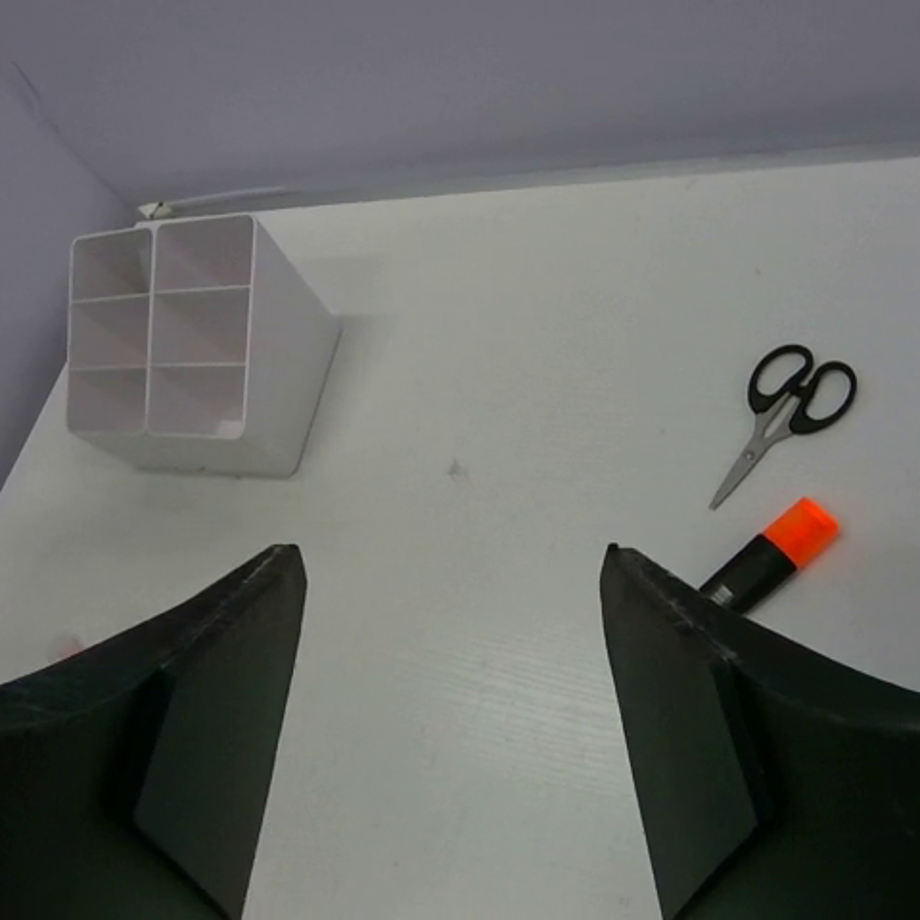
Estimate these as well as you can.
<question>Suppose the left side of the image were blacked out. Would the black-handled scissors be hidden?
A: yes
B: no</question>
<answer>B</answer>
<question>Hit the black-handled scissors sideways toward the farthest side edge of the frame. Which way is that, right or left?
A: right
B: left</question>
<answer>B</answer>
